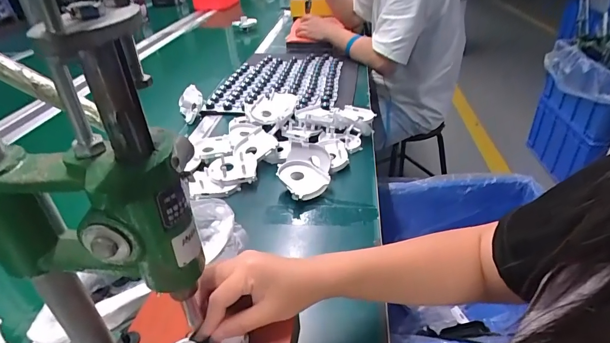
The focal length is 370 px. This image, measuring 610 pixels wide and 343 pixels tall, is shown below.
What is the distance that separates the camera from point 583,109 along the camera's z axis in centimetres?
134.5

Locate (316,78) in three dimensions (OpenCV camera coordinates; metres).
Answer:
(0.031, -0.243, 0.974)

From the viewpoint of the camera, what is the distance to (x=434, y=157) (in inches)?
64.55

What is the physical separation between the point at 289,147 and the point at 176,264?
488mm

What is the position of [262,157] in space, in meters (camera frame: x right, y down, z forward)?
(-0.076, -0.025, 0.669)

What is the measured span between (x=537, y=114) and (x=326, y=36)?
1009mm

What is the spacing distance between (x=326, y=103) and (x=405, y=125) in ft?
1.42

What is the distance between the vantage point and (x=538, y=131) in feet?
5.22

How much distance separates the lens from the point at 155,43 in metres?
1.61

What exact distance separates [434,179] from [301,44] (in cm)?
64.2

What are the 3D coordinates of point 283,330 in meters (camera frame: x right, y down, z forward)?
(-0.019, 0.142, 0.334)

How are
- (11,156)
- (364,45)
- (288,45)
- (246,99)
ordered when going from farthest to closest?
1. (288,45)
2. (364,45)
3. (246,99)
4. (11,156)

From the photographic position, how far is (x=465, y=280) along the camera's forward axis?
0.38m

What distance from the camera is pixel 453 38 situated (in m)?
1.03

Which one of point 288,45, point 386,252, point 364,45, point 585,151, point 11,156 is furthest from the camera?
point 585,151

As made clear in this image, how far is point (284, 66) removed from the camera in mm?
1053

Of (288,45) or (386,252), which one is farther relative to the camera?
(288,45)

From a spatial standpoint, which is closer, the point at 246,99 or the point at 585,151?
the point at 246,99

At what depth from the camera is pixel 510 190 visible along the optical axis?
32.16 inches

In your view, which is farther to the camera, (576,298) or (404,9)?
(404,9)

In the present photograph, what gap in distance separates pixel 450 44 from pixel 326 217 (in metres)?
0.74

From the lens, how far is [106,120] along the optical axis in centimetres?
20.0

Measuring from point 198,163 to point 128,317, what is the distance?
0.33 m
